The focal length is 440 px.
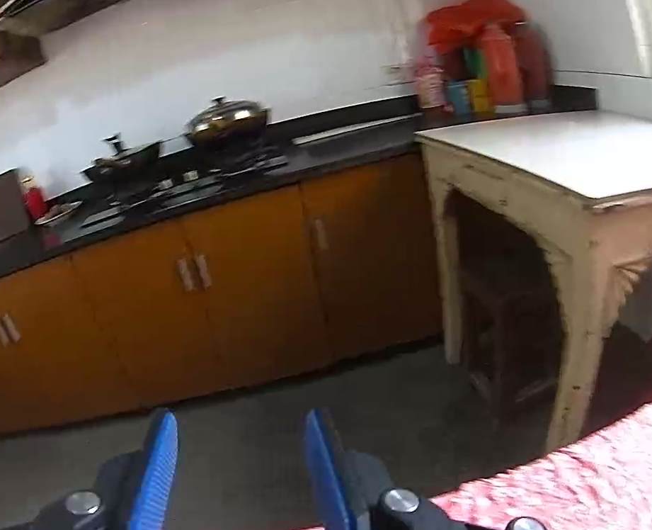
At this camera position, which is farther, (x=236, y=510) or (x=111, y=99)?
(x=111, y=99)

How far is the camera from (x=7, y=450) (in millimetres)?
1341

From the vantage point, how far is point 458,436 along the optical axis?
117.4 centimetres

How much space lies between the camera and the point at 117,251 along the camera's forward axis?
123.3cm

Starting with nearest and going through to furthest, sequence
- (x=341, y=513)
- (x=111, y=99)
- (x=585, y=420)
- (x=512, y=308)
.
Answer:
(x=341, y=513)
(x=585, y=420)
(x=512, y=308)
(x=111, y=99)

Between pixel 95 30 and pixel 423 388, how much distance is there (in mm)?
1868

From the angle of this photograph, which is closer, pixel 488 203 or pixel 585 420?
pixel 585 420

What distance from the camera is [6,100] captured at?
1.435m

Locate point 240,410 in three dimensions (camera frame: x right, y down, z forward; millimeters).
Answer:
(-294, 512, 1453)

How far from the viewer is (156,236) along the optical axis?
1.243 m

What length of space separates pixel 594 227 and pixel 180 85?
1560mm

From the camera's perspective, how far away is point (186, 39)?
60.18 inches

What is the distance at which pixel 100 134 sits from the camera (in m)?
1.586

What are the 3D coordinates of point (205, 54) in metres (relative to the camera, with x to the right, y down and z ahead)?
(-0.443, -0.863, 1.566)

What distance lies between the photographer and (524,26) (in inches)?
56.67

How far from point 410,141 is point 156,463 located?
134.6 centimetres

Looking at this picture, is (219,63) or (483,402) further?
(219,63)

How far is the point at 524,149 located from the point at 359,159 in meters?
0.541

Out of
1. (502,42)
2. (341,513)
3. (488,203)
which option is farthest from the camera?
(502,42)

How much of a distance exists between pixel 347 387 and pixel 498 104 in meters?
1.210

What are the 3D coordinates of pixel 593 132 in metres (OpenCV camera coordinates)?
(0.710, -0.355, 0.943)

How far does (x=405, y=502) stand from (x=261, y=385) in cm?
155.2

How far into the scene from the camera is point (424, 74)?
165.8 cm
